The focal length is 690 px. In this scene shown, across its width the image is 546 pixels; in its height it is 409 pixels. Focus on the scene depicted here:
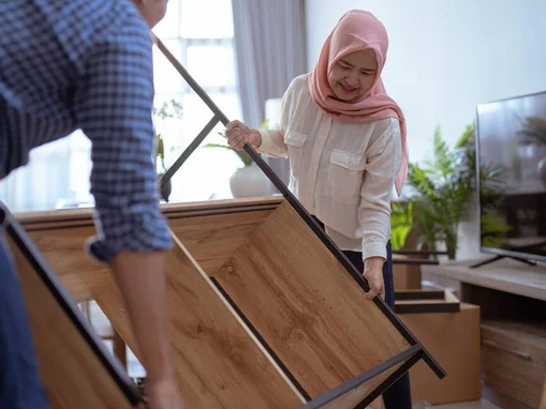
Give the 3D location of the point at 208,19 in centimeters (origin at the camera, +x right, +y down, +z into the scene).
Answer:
(-51, -148, 552)

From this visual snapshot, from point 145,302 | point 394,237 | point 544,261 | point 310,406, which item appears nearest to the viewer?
point 145,302

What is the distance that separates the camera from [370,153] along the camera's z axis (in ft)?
5.76

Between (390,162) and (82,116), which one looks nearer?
(82,116)

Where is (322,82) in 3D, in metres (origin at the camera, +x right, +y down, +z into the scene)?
(0.13, -0.32, 1.82)

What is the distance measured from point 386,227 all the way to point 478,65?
70.7 inches

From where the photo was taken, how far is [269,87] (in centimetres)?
561

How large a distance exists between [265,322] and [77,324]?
94 centimetres

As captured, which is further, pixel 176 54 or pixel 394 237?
pixel 176 54

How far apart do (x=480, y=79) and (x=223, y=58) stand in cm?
275

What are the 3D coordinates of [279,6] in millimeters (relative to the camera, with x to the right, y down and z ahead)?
(53, -1637, 5733)

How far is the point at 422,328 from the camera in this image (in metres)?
2.55

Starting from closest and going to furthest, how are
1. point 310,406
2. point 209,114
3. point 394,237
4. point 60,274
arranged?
point 310,406, point 60,274, point 394,237, point 209,114

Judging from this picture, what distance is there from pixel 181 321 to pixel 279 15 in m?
4.77

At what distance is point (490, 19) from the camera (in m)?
3.12

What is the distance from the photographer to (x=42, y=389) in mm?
781

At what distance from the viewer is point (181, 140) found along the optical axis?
16.7 ft

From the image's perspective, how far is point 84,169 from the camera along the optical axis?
16.1ft

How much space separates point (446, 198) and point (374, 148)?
162 cm

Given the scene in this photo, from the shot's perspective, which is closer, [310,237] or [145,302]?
[145,302]

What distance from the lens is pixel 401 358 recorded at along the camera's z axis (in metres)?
1.53

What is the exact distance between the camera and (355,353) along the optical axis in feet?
5.48

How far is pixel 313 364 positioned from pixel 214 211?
46 cm
